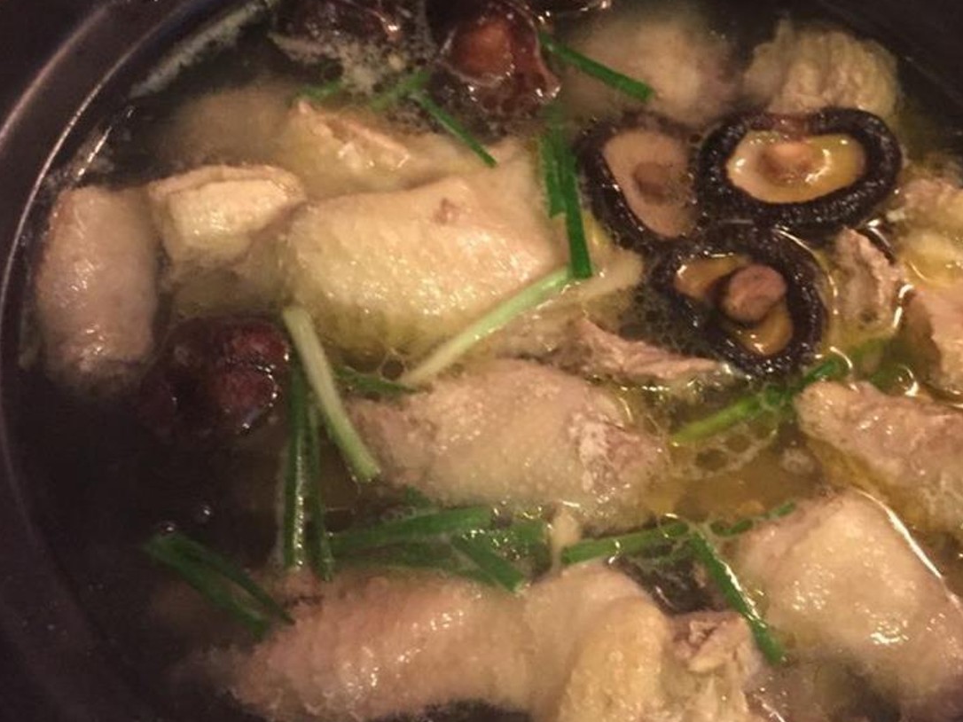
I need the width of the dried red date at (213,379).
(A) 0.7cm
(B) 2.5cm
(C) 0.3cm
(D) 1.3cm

(B) 2.5cm

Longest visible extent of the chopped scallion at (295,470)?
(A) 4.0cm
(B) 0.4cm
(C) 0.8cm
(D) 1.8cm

(A) 4.0cm

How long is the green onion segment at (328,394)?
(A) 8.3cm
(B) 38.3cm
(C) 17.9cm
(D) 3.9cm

(D) 3.9cm

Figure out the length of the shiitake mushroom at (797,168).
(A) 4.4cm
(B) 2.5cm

(A) 4.4cm

